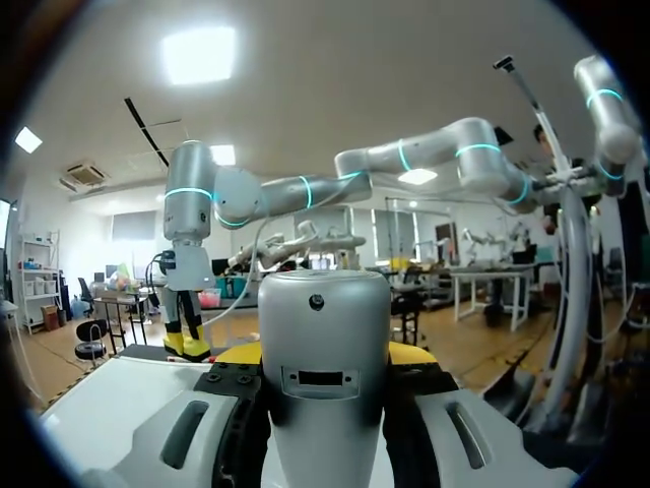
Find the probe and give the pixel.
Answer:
(325, 377)

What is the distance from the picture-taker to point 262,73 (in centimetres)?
135.2

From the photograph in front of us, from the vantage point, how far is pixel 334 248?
189.1 cm

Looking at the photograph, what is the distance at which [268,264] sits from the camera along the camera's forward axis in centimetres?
149.5

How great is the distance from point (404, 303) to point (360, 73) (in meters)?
2.390

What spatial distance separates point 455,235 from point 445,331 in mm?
3061

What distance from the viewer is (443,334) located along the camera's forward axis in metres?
2.295

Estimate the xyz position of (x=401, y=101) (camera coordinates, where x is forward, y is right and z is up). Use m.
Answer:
(1.814, 0.774, 1.624)

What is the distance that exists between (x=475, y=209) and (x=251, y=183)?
480.5 centimetres

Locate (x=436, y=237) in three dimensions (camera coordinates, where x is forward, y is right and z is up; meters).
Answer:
(4.875, 2.632, 0.352)

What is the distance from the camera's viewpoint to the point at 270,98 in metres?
1.724

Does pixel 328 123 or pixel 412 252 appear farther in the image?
pixel 412 252

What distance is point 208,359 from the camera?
1.317ft

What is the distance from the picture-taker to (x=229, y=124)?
2.024 meters

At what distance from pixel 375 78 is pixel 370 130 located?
37.55 inches

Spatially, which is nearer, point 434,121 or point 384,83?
point 384,83

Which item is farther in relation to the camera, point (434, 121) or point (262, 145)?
point (262, 145)

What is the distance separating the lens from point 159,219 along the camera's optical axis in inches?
138.66
